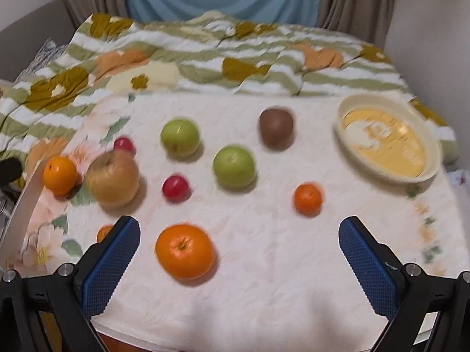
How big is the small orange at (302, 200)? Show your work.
True span ≈ 3.5 cm
Edges: (292, 200), (323, 200)
Apparent span = 323 − 292 = 31 px
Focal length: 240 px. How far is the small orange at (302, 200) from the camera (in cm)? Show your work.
Distance = focal length × true span / apparent span = 240 × 3.5 / 31 = 27.1 cm
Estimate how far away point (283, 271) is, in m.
0.22
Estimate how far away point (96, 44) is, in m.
0.90
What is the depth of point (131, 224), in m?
0.10
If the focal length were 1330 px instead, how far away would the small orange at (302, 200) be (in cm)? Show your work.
Distance = focal length × true span / apparent span = 1330 × 3.5 / 31 = 150.2 cm
